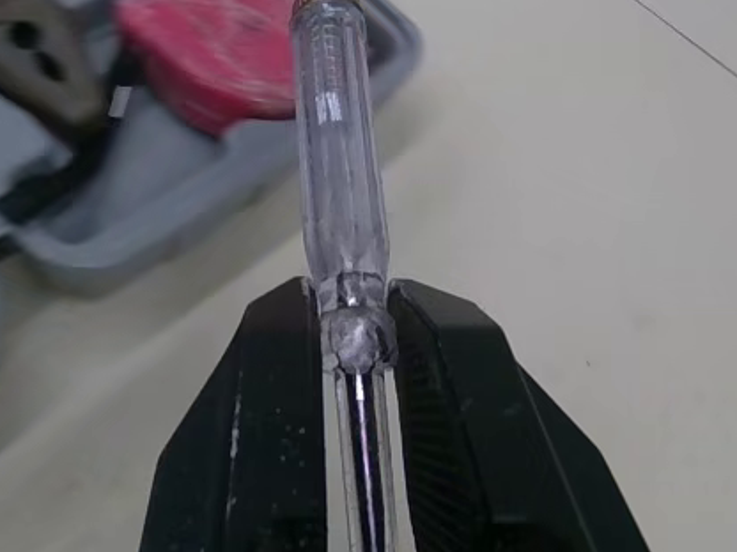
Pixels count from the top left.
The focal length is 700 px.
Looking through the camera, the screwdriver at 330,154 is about 108 mm away.
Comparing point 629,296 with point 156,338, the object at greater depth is point 629,296.
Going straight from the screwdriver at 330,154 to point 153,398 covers 65 mm.
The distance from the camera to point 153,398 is 137 mm.
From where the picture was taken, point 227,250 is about 160 mm away.
